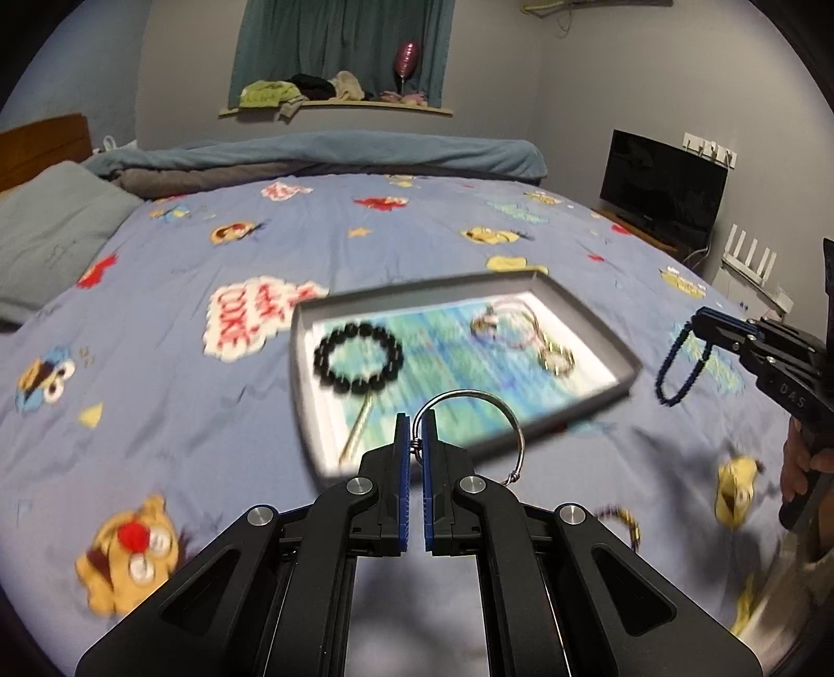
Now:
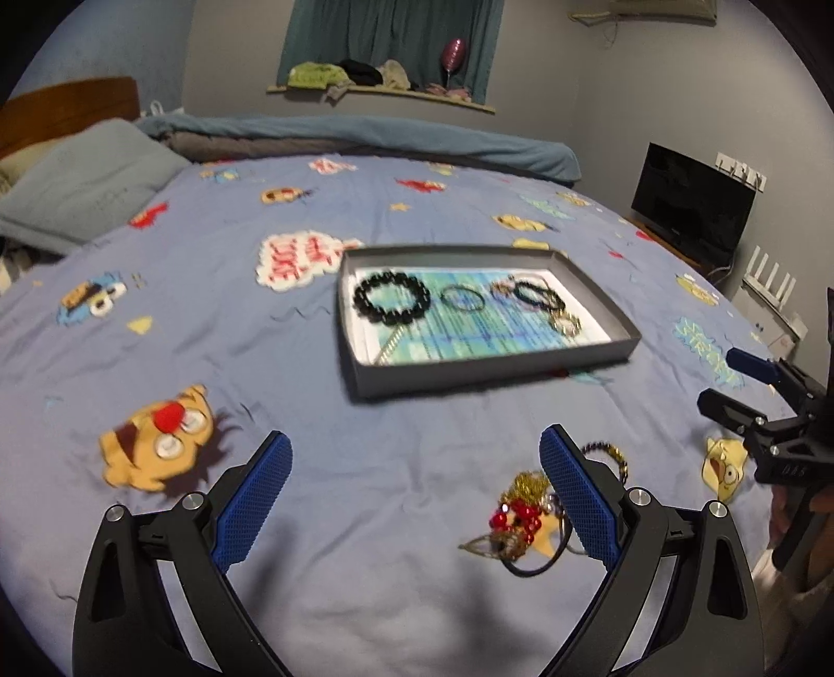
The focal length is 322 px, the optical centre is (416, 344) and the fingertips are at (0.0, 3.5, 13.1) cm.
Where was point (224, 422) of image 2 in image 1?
[190, 542]
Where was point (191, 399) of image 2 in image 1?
[152, 515]
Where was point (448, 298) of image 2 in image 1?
[420, 347]
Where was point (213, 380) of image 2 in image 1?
[172, 483]
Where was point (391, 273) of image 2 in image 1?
[354, 324]
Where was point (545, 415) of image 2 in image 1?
[546, 487]
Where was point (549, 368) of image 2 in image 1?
[547, 427]
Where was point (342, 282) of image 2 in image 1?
[297, 344]
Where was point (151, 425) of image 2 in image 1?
[118, 548]
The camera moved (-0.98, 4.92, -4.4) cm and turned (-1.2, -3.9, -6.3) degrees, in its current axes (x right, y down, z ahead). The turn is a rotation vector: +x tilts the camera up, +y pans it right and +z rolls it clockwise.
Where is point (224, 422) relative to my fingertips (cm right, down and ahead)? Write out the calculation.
Match in image 1: (190, 542)
Lens distortion: too large to triangulate
Estimated depth ≈ 18.5 cm
Right of the camera ≈ -13.0 cm
Down from the camera ≈ 5.3 cm
From the fingertips = (right, down, depth) - fingertips = (-13.0, 5.3, 18.5) - (0.0, 3.5, 13.1) = (-13.0, 1.8, 5.4) cm
Between the fingers? no
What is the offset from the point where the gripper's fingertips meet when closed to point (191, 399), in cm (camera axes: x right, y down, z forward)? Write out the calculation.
Match in image 1: (152, 515)
Lens distortion: too large to triangulate
Estimated depth ≈ 19.4 cm
Right of the camera ≈ -16.9 cm
Down from the camera ≈ 4.1 cm
From the fingertips = (right, down, depth) - fingertips = (-16.9, 4.1, 19.4) - (0.0, 3.5, 13.1) = (-16.9, 0.6, 6.3) cm
Between the fingers? no
